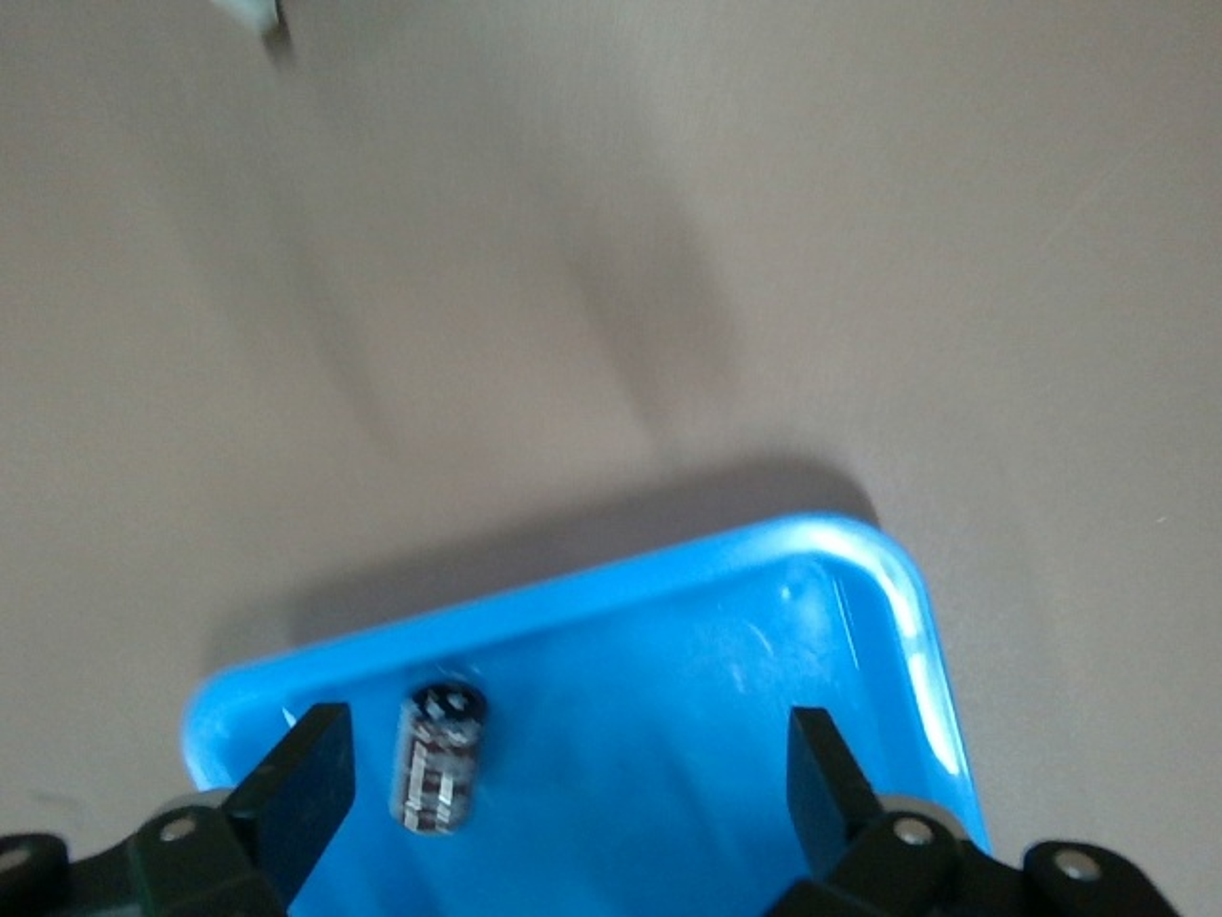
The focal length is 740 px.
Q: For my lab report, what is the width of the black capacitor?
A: 2.7 centimeters
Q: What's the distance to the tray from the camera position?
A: 26.6 centimeters
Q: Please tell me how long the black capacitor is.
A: 5.2 centimeters
